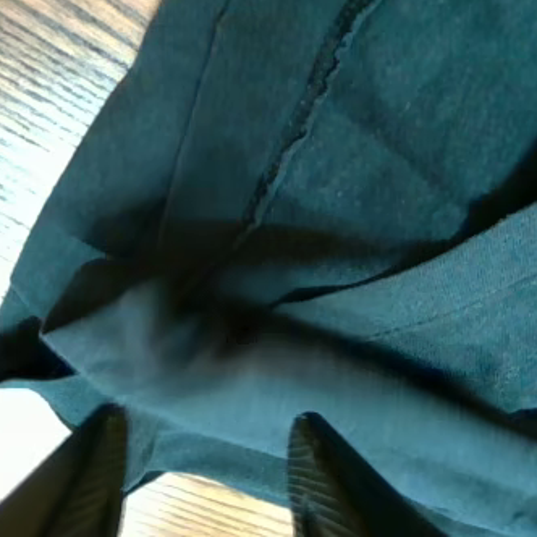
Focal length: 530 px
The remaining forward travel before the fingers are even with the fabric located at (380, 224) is 4.9 centimeters.
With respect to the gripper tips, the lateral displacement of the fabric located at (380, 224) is 4.3 centimeters right.
